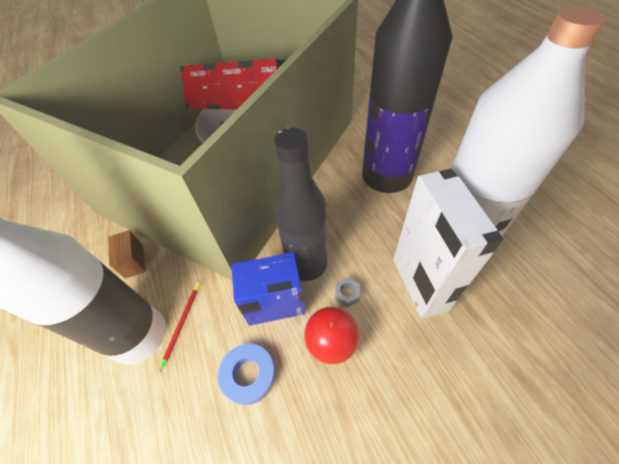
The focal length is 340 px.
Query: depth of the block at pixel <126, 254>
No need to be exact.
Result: Depth: 18 in.
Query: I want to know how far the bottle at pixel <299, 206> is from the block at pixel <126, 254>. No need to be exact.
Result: Estimated: 11 in.
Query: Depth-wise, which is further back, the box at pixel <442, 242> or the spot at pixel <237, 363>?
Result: The spot at pixel <237, 363>, I'd say.
